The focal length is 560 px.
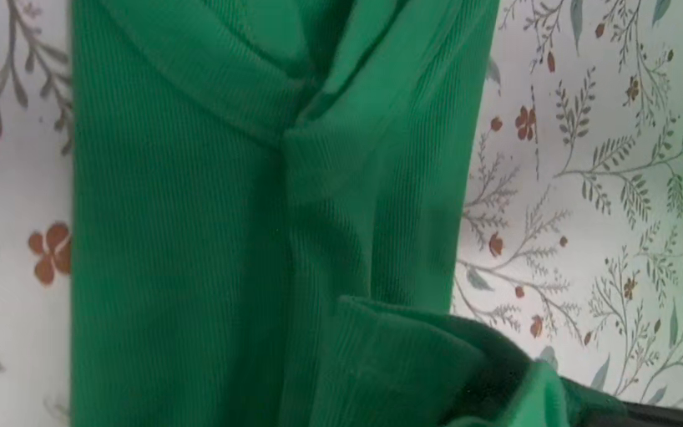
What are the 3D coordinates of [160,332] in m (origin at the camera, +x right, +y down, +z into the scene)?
(-0.060, 0.036, 0.175)

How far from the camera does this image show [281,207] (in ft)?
0.651

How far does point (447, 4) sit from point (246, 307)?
0.138m

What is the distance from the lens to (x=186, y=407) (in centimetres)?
18.0

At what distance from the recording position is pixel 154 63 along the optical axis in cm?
16.8

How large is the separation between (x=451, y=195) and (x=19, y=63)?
17.2cm

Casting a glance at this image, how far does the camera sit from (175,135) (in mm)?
175

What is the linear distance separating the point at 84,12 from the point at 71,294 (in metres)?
0.079

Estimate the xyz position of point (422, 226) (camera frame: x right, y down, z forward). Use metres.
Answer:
(0.031, 0.005, 0.234)

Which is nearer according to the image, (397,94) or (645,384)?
(397,94)

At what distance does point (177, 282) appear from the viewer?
0.583ft

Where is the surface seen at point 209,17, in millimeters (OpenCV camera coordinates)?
(-42, -56, 171)

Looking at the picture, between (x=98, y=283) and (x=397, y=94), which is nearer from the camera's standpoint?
(x=98, y=283)

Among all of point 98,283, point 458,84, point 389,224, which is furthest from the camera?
point 458,84

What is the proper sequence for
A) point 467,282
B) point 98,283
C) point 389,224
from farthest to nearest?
point 467,282
point 389,224
point 98,283

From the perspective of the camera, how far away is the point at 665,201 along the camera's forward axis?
0.402m

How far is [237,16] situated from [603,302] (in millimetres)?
281

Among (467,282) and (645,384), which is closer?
(467,282)

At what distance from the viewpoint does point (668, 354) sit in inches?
16.31

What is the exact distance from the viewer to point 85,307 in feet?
0.530

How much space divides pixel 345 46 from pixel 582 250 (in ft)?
0.682

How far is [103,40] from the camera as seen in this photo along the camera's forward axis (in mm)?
161

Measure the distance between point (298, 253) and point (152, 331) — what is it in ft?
0.187
